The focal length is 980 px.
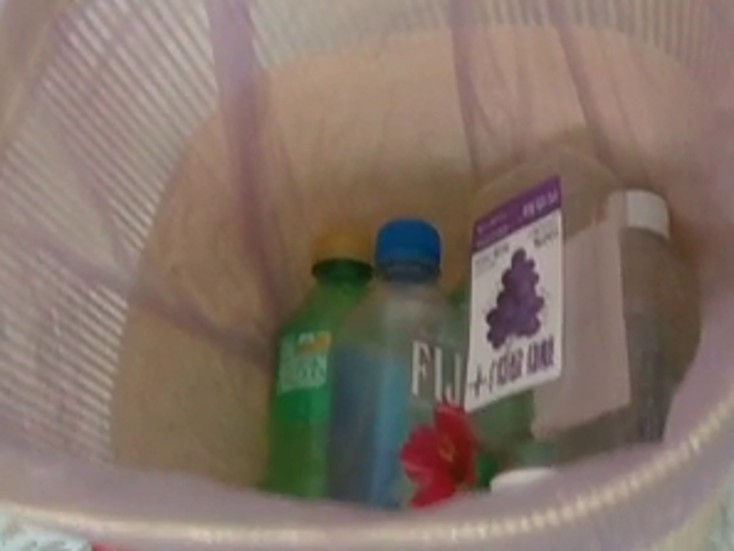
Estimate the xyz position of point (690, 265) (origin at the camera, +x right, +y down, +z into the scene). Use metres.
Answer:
(0.145, -0.005, 0.423)

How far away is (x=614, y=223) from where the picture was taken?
41.5cm

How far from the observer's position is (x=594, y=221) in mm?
397

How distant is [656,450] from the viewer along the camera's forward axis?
0.644 feet

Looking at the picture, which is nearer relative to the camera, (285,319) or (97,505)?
(97,505)

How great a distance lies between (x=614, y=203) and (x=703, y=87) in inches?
3.17

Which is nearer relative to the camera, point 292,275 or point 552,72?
point 552,72

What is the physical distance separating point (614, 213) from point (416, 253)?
3.51 inches

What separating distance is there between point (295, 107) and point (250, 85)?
0.026 metres

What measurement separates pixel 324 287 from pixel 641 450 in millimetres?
298

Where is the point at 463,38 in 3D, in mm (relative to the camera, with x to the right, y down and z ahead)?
(41, -99, 404)

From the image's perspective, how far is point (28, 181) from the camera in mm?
335

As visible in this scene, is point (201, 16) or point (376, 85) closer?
point (201, 16)

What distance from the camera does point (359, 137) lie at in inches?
18.23

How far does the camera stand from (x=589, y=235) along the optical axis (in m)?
0.391

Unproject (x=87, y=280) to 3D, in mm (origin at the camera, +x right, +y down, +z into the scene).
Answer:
(-99, 2, 359)

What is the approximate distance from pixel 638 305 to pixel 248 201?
18.1 cm

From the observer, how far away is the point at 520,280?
392 mm

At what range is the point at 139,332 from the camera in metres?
0.385

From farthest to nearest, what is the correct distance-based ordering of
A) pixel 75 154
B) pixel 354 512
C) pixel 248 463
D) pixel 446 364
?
pixel 248 463 > pixel 446 364 > pixel 75 154 > pixel 354 512

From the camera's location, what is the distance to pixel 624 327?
39.9 cm

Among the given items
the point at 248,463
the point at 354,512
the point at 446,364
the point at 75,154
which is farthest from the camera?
the point at 248,463

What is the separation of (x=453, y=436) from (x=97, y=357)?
138mm
